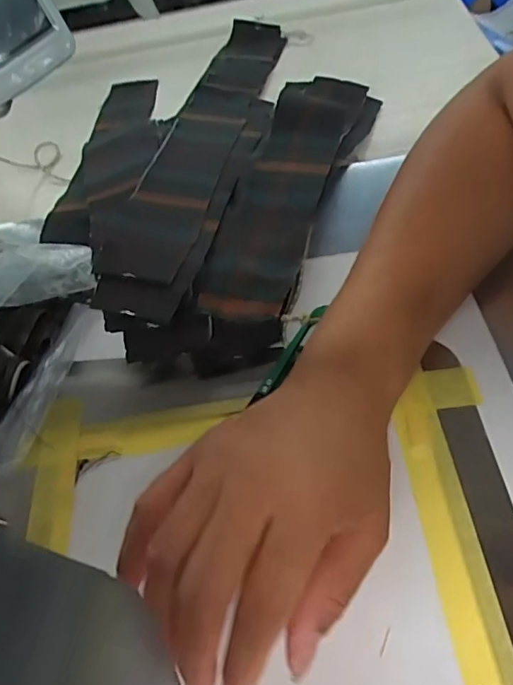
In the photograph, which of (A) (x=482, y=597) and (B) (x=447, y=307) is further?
(B) (x=447, y=307)

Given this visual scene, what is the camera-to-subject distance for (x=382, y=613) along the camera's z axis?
0.237 meters

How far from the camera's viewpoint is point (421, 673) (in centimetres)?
22.4

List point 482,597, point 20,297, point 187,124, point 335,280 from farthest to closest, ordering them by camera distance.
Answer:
point 187,124 > point 335,280 > point 20,297 > point 482,597

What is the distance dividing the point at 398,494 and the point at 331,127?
0.293 meters

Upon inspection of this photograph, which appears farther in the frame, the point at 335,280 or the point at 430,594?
the point at 335,280

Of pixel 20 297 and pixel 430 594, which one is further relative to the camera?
pixel 20 297

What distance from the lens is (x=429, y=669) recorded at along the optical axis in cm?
22.5

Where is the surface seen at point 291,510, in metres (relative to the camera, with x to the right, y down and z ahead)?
(0.013, 0.063, 0.195)

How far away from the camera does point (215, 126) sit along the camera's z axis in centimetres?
46.2

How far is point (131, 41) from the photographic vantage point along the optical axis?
0.624m

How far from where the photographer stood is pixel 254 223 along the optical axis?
1.180 feet

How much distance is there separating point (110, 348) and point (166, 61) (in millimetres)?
412

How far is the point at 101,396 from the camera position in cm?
32.6

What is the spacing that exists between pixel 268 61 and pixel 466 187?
33.7 cm

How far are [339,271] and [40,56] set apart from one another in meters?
0.306

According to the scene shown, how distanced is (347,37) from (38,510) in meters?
0.546

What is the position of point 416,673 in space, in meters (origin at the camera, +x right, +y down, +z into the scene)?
(0.069, 0.142, 0.225)

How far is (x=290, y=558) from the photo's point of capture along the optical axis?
0.629 feet

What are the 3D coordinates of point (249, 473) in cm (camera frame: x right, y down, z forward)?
(-0.3, 5.0, 19.9)

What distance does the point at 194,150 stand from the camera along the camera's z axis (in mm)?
437

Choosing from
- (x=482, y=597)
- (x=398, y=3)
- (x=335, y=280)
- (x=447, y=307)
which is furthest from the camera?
(x=398, y=3)

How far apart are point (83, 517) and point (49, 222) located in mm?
252
